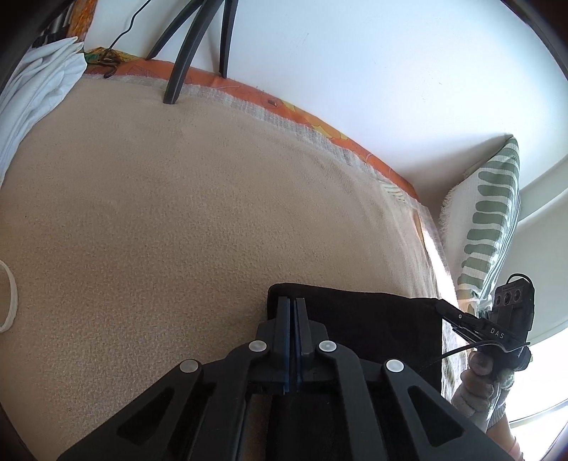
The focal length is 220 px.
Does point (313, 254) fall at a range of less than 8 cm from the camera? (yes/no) No.
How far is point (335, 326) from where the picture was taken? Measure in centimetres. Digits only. 15.1
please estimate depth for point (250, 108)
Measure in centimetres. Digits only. 23.6
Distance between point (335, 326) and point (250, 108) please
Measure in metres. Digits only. 0.262
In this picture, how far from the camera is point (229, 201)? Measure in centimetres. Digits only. 16.0
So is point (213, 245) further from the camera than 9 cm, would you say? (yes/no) Yes.
